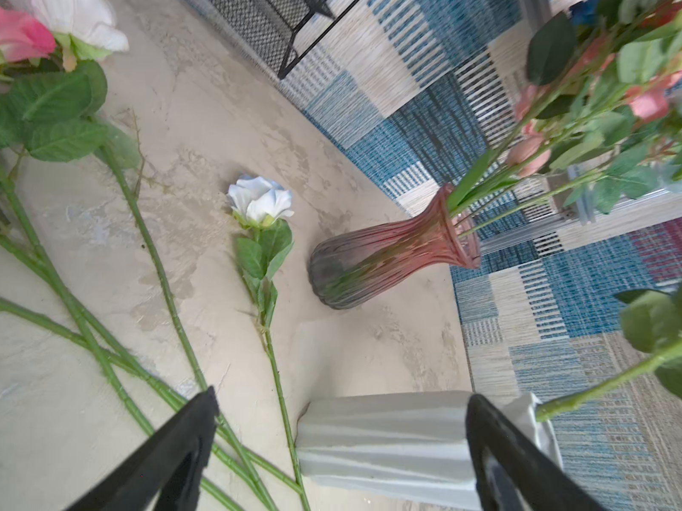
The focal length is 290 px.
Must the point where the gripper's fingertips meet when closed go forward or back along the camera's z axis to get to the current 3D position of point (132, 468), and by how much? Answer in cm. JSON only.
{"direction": "back", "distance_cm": 3.0}

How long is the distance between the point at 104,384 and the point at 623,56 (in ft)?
1.540

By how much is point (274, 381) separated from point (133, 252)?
188mm

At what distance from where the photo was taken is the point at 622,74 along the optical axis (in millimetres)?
234

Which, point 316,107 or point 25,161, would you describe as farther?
point 316,107

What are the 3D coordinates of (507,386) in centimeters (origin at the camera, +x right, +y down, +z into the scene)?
(44.3, 32.5, 77.1)

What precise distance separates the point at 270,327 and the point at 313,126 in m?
0.385

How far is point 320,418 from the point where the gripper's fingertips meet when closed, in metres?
0.256

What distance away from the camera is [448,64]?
1.654ft

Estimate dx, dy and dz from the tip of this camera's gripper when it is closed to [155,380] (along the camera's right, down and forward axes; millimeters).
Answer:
(-150, 47, 141)

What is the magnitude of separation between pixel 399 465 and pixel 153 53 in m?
0.486

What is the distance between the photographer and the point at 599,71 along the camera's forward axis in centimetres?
25.2

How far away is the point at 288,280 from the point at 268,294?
52mm

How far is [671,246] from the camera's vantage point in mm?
653

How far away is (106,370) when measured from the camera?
21.7 cm

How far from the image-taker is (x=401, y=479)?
242 millimetres

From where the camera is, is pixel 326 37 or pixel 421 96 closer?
pixel 326 37

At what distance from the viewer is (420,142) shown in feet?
2.095

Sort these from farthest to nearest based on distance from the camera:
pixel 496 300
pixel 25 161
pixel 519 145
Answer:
pixel 496 300 > pixel 519 145 > pixel 25 161

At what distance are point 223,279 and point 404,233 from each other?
21.4 centimetres

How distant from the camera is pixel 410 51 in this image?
1.602ft

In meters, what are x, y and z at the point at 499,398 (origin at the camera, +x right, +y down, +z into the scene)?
(0.422, 0.356, 0.772)

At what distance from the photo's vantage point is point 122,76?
29.8 cm

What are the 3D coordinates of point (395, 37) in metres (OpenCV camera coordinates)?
(0.092, -0.344, 0.472)

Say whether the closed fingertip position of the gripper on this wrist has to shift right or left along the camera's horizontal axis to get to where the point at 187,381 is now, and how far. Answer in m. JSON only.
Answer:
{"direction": "left", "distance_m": 0.138}

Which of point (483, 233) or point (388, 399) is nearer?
point (388, 399)

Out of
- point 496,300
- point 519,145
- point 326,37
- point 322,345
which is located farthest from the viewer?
point 496,300
